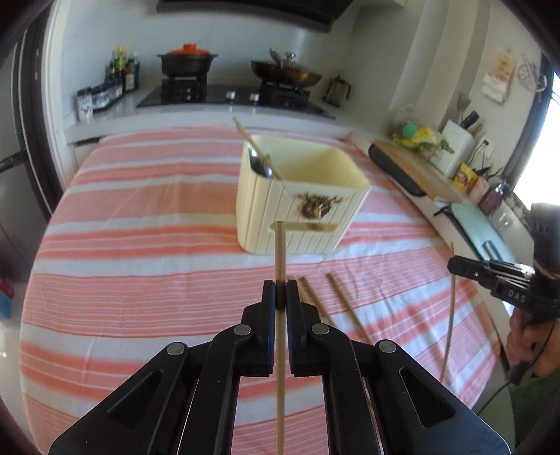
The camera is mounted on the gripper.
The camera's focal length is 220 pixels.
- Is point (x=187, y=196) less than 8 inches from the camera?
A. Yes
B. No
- B.
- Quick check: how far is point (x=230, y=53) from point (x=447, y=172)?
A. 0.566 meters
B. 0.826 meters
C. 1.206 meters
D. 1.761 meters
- C.
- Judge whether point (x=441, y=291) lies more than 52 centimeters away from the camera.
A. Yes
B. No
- B.
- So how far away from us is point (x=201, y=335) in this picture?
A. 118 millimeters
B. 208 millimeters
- B.
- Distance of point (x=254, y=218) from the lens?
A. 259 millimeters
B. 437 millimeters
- A.
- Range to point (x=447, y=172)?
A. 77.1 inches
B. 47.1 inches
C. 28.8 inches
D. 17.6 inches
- C.
